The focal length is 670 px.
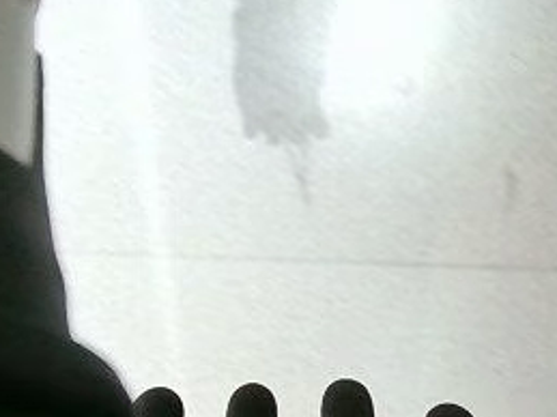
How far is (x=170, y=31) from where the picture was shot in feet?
2.140

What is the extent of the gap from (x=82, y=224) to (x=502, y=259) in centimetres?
45.1

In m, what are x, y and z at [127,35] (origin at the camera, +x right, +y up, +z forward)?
(-0.141, 0.159, 0.654)

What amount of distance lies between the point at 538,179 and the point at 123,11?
434 mm

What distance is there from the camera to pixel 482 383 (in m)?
0.779

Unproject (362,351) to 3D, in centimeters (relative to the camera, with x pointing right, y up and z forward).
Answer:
(9.9, -16.9, 77.4)

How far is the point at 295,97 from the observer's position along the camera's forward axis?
2.196ft

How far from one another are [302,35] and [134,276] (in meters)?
0.312

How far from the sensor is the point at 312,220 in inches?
28.17

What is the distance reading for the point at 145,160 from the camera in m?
0.696

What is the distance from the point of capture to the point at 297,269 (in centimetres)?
73.8

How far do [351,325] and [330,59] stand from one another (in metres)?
0.297

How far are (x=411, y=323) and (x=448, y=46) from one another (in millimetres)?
301

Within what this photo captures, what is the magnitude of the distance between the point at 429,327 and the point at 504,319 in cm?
8.2

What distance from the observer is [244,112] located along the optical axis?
0.677m

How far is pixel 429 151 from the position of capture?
68.4 cm

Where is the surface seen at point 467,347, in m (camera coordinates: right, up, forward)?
(0.218, -0.161, 0.763)

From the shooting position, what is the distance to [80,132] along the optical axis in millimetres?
688
